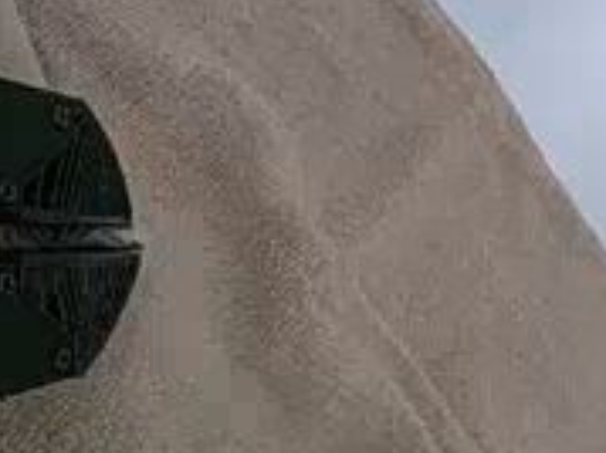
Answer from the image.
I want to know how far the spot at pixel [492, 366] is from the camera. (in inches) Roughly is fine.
around 12 in

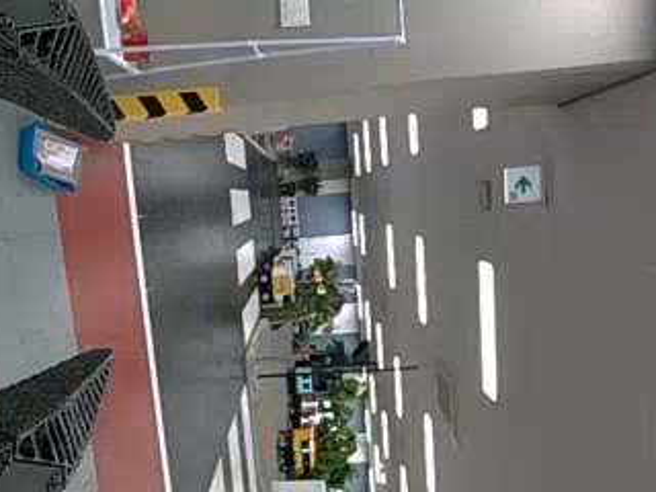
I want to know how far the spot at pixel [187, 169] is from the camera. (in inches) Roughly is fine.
around 170 in

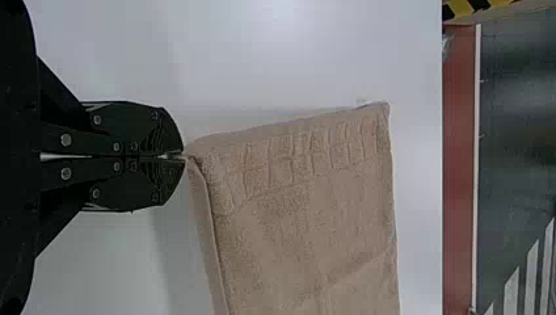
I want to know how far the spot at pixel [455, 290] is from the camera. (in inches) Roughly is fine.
around 106 in

